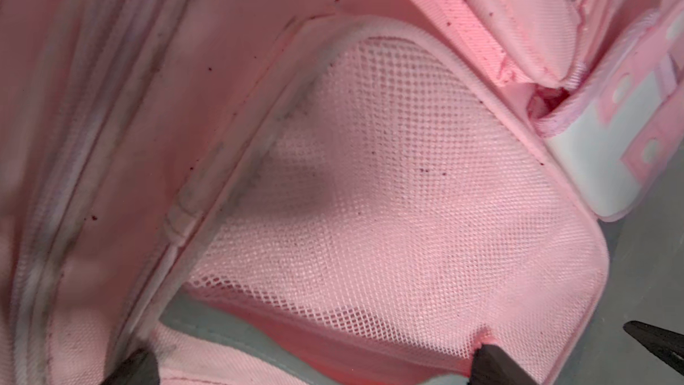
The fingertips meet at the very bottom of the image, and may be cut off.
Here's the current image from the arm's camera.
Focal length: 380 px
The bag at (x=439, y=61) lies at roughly 11 cm from the camera.
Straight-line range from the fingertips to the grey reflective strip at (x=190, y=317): 3 cm.
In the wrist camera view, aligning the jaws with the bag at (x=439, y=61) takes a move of 4 cm to the right and 6 cm up.
